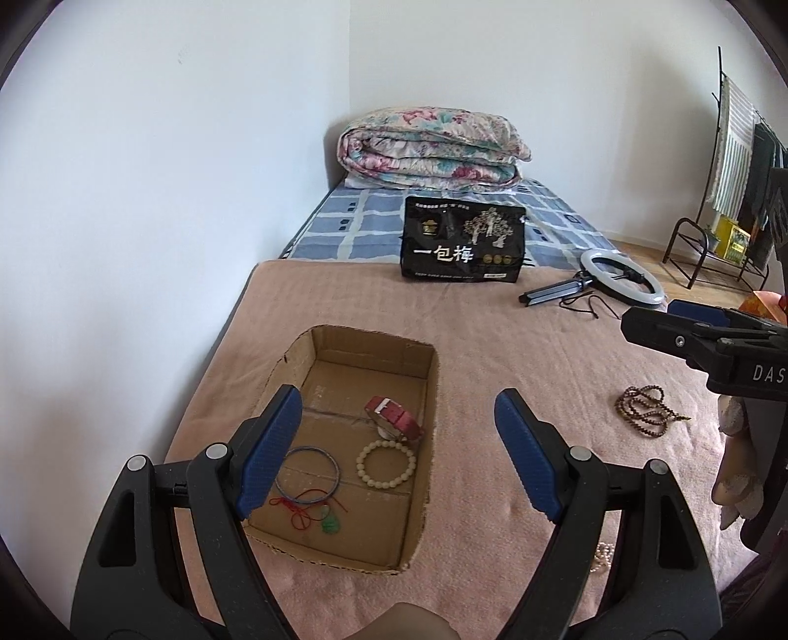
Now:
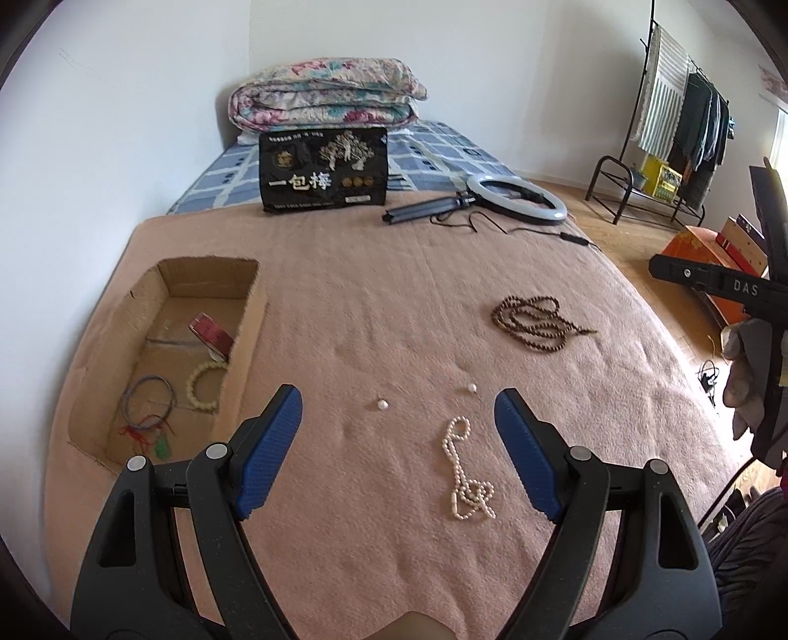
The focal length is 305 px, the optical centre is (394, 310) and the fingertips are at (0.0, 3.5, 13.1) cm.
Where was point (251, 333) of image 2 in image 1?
[430, 418]
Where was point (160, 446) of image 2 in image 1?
[329, 523]
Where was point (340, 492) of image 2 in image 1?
[506, 557]
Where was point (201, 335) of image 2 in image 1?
[389, 420]
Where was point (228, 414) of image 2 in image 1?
[423, 499]
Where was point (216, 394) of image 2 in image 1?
[394, 475]
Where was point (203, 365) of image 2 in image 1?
[374, 443]
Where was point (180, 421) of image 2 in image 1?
[350, 498]
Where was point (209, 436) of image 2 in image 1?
[389, 516]
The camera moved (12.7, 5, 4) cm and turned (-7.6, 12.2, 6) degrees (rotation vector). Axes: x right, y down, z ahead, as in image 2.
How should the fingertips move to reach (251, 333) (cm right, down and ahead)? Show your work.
Match in image 1: (430, 418)
Lens distortion: too large to triangulate
Depth by eye ≈ 28.8 cm
Right of the camera ≈ -14.8 cm
Down from the camera ≈ 2.3 cm
Offset = (right, down, depth) − fingertips = (-14.8, 2.3, 28.8) − (0.0, 3.5, 13.1) = (-14.8, -1.2, 15.7) cm
Between the fingers? no
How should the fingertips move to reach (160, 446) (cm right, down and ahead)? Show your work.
Match in image 1: (329, 523)
Lens distortion: too large to triangulate
Depth by eye ≈ 20.3 cm
Right of the camera ≈ -22.3 cm
Down from the camera ≈ 13.0 cm
Offset = (right, down, depth) − fingertips = (-22.3, 13.0, 20.3) − (0.0, 3.5, 13.1) = (-22.3, 9.5, 7.2) cm
Between the fingers? no
